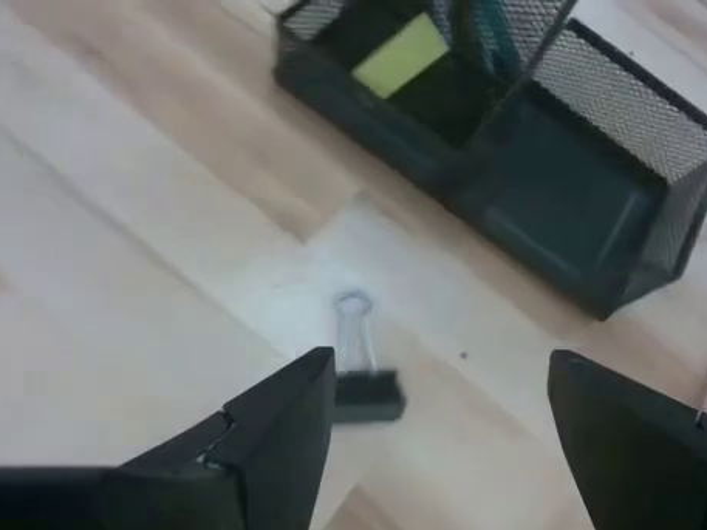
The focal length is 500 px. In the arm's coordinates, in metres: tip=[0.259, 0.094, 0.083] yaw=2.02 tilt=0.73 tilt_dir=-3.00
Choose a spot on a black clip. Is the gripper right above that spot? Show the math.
Black clip: pixel (365, 391)
Where the gripper would land: (359, 403)
Offset right in the image ≈ 0.004 m
Offset up in the image ≈ 0.005 m
Image right, in the arm's axes = (cos(yaw), sin(yaw)) = (cos(2.02), sin(2.02)) = (-0.434, 0.901)
Image up, in the arm's axes = (-sin(yaw), cos(yaw)) = (-0.901, -0.434)
Move = offset right * image right + offset up * image up = 0.004 * (-0.434, 0.901) + 0.005 * (-0.901, -0.434) = (-0.006, 0.001) m
Goal = tip + move = (0.259, 0.094) + (-0.006, 0.001) = (0.253, 0.095) m
Length of the move = sqrt((-0.006)^2 + 0.001^2) = 0.006 m
Lined up (within 0.02 m)? 0.006 < 0.02, so yes
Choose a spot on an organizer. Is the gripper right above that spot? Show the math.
Organizer: pixel (519, 132)
Where the gripper would land: (359, 403)
Offset right in the image ≈ 0.089 m
Offset up in the image ≈ 0.150 m
Image right, in the arm's axes = (cos(yaw), sin(yaw)) = (cos(2.02), sin(2.02)) = (-0.434, 0.901)
Image up, in the arm's axes = (-sin(yaw), cos(yaw)) = (-0.901, -0.434)
Move = offset right * image right + offset up * image up = 0.089 * (-0.434, 0.901) + 0.150 * (-0.901, -0.434) = (-0.174, 0.015) m
Goal = tip + move = (0.259, 0.094) + (-0.174, 0.015) = (0.085, 0.109) m
Length of the move = sqrt((-0.174)^2 + 0.015^2) = 0.175 m
Lined up (within 0.02 m)? 0.175 >= 0.02, so no
